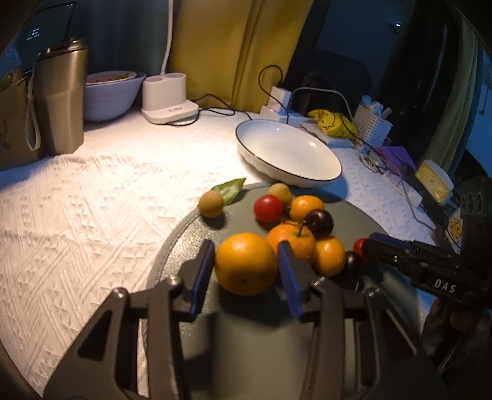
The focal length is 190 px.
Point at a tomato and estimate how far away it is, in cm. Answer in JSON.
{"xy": [267, 209], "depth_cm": 17.1}
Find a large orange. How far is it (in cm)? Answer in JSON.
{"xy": [246, 268], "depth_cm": 10.4}
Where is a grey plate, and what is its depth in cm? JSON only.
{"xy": [245, 349], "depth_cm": 9.7}
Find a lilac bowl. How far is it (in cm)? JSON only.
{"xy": [108, 100], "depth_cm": 21.6}
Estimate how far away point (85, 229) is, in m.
0.12
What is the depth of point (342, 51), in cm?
40.7
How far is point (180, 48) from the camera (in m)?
0.27
